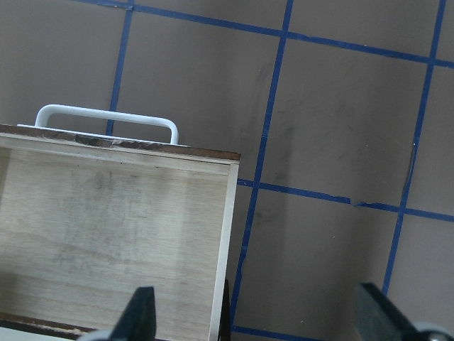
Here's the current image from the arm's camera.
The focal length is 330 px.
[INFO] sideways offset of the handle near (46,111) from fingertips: 9 inches left
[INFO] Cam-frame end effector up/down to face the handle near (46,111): up
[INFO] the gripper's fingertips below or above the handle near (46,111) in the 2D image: below
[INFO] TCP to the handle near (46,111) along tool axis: 9 inches
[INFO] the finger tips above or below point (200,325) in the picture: above
